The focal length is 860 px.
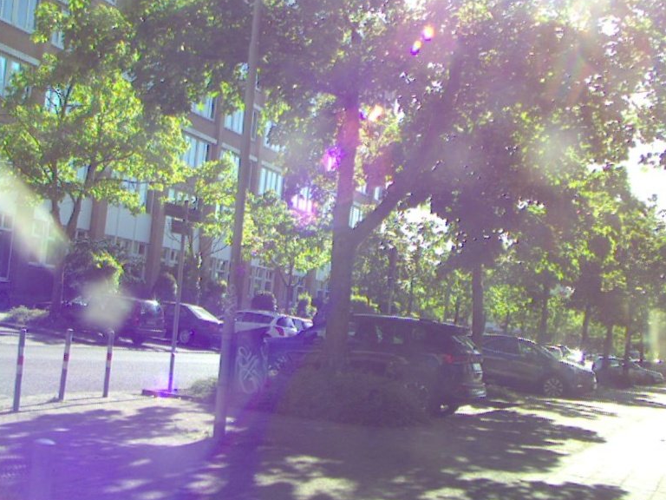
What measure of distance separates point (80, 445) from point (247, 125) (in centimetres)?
373

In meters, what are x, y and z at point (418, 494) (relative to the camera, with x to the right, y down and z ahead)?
(0.69, 1.94, 7.12)

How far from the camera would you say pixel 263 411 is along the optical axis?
1162cm

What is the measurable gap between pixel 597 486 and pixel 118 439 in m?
4.63

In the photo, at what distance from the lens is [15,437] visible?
749 cm

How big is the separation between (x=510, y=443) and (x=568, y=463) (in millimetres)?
1251

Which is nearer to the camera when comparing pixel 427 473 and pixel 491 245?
pixel 427 473

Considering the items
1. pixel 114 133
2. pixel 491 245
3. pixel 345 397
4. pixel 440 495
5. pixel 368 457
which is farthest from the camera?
pixel 114 133

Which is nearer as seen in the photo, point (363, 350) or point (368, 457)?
point (368, 457)

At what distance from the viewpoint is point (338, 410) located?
1139 centimetres

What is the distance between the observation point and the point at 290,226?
39.3 meters

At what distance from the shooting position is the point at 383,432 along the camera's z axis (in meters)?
10.6

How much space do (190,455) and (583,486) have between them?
12.2ft

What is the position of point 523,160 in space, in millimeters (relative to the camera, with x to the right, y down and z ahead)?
(3159, -1438, 15322)

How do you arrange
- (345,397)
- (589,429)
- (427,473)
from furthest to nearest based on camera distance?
(589,429), (345,397), (427,473)

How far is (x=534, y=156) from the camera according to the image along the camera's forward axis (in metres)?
12.5

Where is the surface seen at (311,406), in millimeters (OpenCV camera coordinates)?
(-302, 2039, 11557)

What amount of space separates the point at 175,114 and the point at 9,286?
106 feet

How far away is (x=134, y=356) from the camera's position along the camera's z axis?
71.9 feet

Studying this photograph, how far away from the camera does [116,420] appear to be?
9.43 meters

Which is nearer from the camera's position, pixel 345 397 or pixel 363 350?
pixel 345 397

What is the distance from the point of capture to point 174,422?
9.61 m

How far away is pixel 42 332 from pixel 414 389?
14.4 metres
